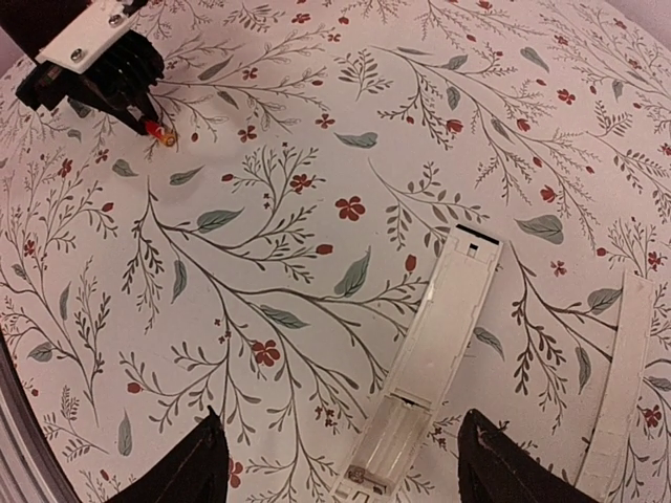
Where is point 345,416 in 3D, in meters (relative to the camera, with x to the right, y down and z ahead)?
(0.004, 0.088, 0.173)

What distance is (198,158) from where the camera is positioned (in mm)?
232

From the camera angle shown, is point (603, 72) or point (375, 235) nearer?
point (375, 235)

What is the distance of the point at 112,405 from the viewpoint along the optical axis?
0.599 feet

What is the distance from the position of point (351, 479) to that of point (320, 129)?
0.210 m

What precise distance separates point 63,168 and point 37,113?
12.8 cm

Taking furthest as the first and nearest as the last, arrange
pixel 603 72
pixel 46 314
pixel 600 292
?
pixel 603 72
pixel 46 314
pixel 600 292

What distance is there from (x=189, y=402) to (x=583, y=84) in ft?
1.225

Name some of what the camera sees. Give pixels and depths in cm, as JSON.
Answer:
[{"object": "cover strip", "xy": [619, 390], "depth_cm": 15.9}, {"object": "remote control", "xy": [432, 355], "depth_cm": 16.2}]

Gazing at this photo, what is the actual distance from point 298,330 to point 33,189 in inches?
11.26

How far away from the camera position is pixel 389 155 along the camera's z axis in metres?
0.219

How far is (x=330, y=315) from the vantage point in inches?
7.52

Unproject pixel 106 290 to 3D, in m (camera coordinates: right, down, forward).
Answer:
(-0.156, 0.028, 0.207)

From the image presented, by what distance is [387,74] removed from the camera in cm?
24.2

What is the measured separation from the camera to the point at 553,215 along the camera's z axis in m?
0.197

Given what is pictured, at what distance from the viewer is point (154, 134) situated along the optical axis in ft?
0.780

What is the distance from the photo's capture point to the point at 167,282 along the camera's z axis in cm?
20.5

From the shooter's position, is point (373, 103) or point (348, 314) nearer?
point (348, 314)
